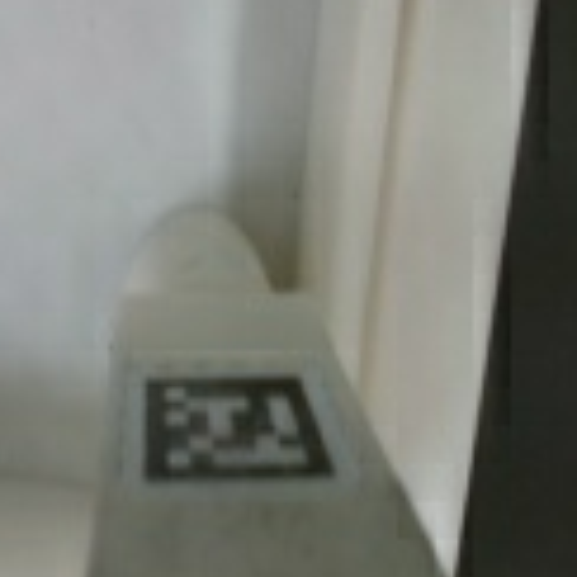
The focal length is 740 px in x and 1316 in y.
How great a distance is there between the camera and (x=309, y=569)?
0.221ft

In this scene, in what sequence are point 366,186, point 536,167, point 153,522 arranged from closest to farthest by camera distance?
point 153,522 → point 366,186 → point 536,167

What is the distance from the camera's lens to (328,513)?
74mm

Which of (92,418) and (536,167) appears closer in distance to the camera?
(92,418)

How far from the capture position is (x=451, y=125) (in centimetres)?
12.4

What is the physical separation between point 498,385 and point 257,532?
0.107 meters

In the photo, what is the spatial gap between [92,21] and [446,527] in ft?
0.266

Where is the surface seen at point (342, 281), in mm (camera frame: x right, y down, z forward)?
(9, -1, 124)

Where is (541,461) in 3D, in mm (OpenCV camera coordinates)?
(56, 22, 172)

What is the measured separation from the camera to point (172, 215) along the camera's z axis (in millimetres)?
140

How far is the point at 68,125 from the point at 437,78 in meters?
0.065

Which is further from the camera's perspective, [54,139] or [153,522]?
[54,139]

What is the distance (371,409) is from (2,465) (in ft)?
0.224

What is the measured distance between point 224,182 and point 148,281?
19 millimetres

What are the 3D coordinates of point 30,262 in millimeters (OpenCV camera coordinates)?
(-48, -3, 134)

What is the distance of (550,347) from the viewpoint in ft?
0.553

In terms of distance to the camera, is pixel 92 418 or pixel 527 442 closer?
pixel 92 418

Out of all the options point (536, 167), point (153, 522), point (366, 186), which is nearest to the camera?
point (153, 522)

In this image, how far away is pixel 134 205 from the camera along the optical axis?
0.138 meters

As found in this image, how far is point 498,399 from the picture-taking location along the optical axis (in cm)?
16.8

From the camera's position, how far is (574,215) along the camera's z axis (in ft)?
0.542

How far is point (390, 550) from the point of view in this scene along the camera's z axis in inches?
2.77

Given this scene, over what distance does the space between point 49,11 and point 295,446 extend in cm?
7.6
